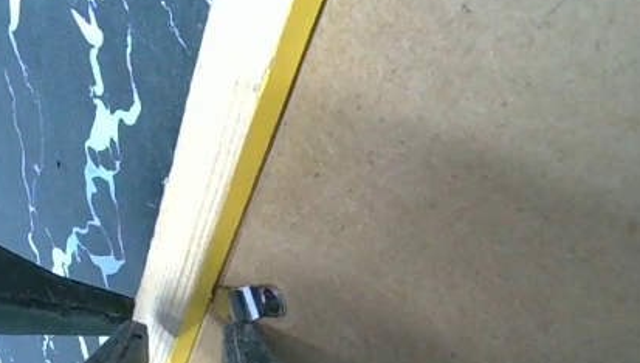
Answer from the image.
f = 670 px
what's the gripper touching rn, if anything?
Looks like the wooden strip's edge, not certain

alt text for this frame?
Wrist camera view of a brown board with a yellow-edged wooden strip, beside a dark marbled surface.

please estimate depth for the spot at column 304, row 354
The depth is 135 millimeters.

Taking depth into account, what's the distance between the spot at column 633, row 31 and the small metal clip located at column 256, row 301?
Approximately 82 millimeters.

Between the small metal clip located at column 256, row 301 and the spot at column 11, row 208, which is further from where the shot was taken?
The spot at column 11, row 208 is farther.

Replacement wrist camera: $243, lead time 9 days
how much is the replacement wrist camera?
$243

Say the depth of the spot at column 474, row 169.
Close to 101 millimeters.

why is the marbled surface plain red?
It isn't red, it's dark grey or black with pale veins.

